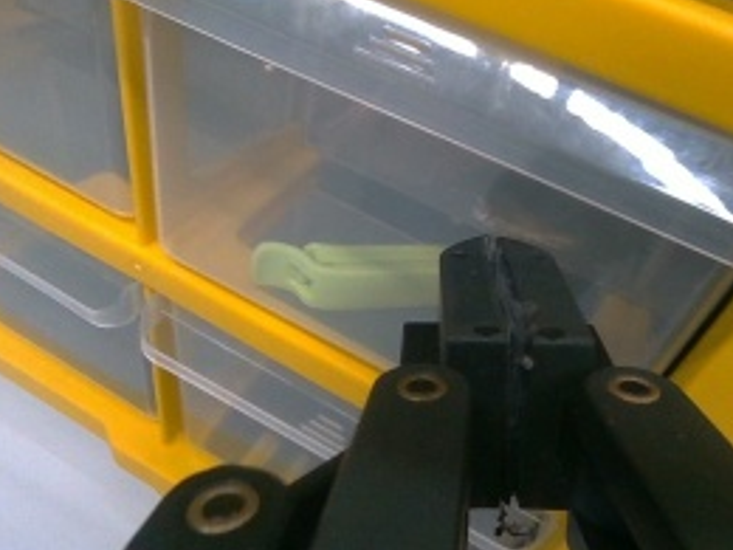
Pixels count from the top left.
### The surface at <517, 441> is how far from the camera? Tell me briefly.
Estimated at 7.9 cm.

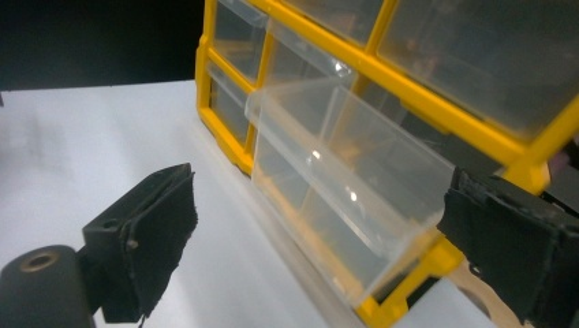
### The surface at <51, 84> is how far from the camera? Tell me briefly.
Estimated at 46.2 cm.

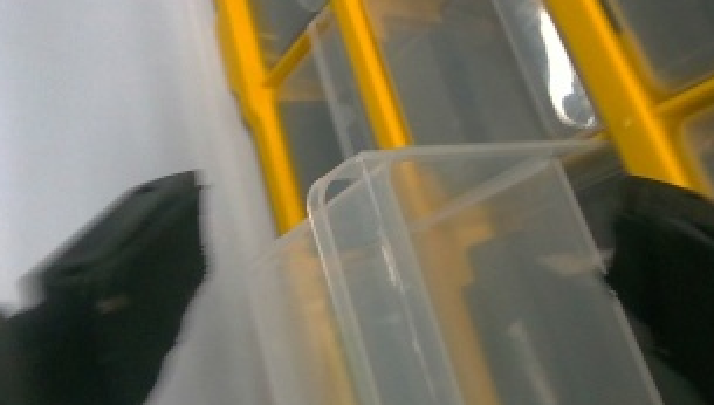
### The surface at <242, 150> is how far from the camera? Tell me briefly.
Estimated at 31.7 cm.

